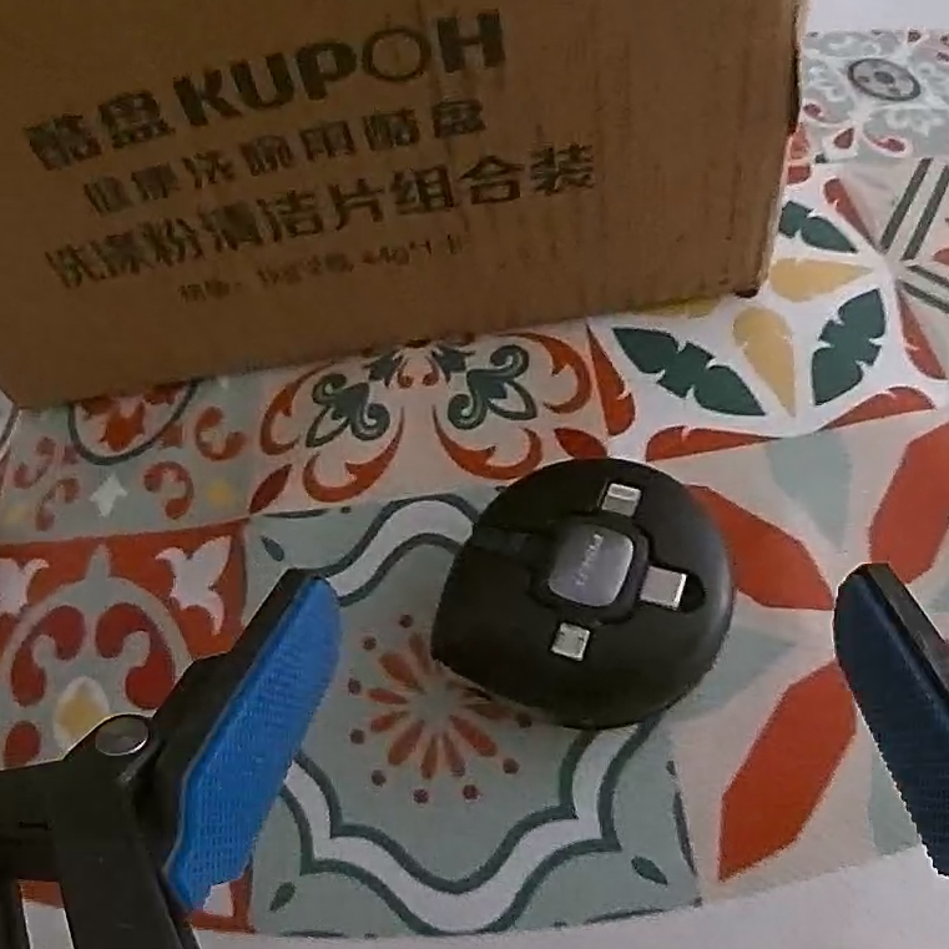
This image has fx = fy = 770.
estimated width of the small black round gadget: 2in
